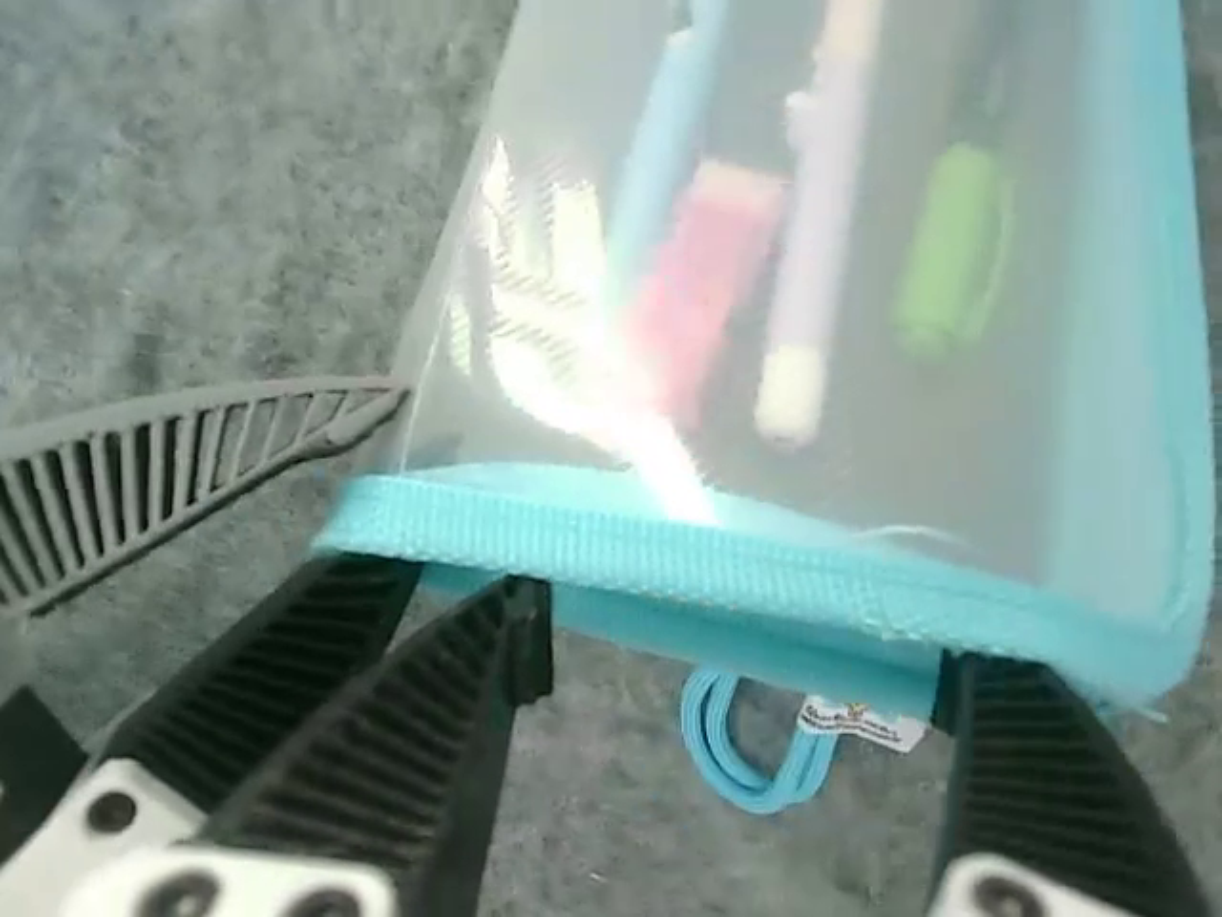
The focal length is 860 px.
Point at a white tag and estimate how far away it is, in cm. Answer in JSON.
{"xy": [898, 734], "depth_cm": 24.5}
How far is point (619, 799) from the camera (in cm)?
24.7
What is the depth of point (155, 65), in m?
0.21
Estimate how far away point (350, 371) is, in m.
0.22
